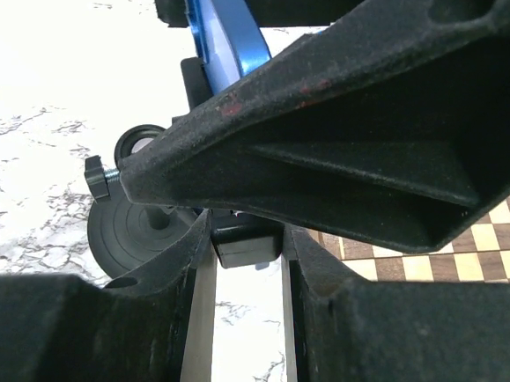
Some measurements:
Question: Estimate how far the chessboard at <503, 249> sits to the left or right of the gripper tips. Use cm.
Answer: Something like 26.0 cm to the right.

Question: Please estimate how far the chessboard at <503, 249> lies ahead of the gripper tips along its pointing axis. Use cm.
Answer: About 9.2 cm along the axis.

